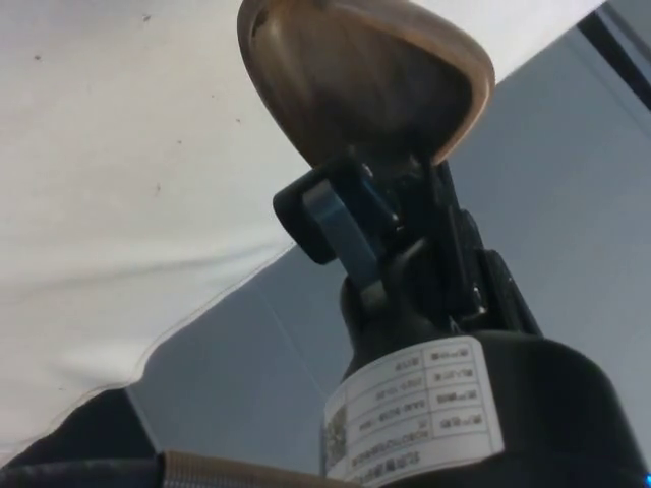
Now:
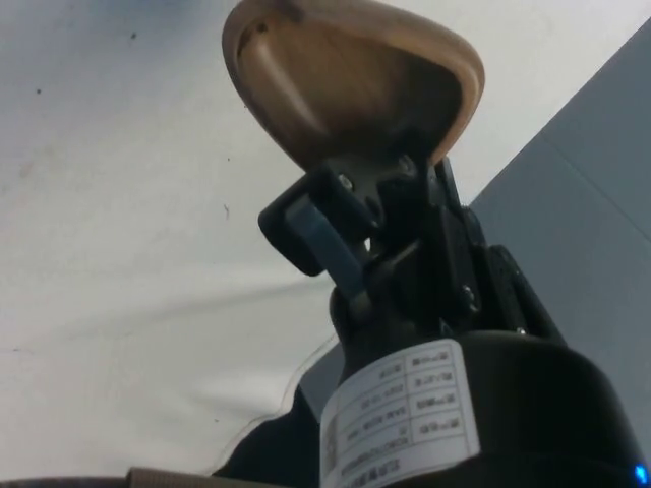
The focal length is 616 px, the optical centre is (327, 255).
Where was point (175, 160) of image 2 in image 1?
[137, 140]
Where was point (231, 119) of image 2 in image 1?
[201, 109]
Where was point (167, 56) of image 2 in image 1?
[173, 46]
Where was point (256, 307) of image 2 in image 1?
[144, 281]
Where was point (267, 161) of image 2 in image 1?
[213, 150]
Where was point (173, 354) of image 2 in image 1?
[50, 323]
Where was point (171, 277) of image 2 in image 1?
[83, 248]
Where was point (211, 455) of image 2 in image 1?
[36, 425]
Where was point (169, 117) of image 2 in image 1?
[150, 100]
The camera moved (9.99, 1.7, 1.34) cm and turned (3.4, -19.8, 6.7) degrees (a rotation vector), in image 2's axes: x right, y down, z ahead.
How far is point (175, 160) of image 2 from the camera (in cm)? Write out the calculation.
In image 1: (137, 140)
Lens distortion: small
Without the rotation = (137, 140) rotated by (-3.4, 19.8, -6.7) degrees = (347, 192)
Parallax in x = 347 - 175 = 172 px
Pixels from centre = 347 - 327 = 20 px
Depth = (focal length * move right - pixels from centre * move ahead) / parallax = (616 * 9.99 - 20 * 1.34) / 172 = (6153.84 - 26.8) / 172 = 6127.04 / 172 = 35.6 cm
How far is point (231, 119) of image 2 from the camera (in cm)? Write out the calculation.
In image 1: (201, 109)
Lens distortion: small
Without the rotation = (201, 109) rotated by (-3.4, 19.8, -6.7) degrees = (402, 152)
Parallax in x = 402 - 231 = 171 px
Pixels from centre = 402 - 327 = 75 px
Depth = (focal length * move right - pixels from centre * move ahead) / parallax = (616 * 9.99 - 75 * 1.34) / 171 = (6153.84 - 100.5) / 171 = 6053.34 / 171 = 35.4 cm
